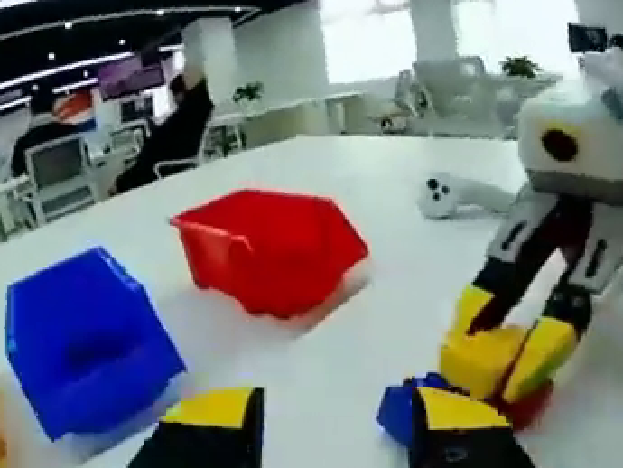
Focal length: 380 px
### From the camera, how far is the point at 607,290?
Maybe 15.4 cm.

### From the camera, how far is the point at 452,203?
Maybe 47.2 cm.

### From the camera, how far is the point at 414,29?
Maybe 372.4 cm.

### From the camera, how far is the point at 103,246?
Maybe 56.8 cm.

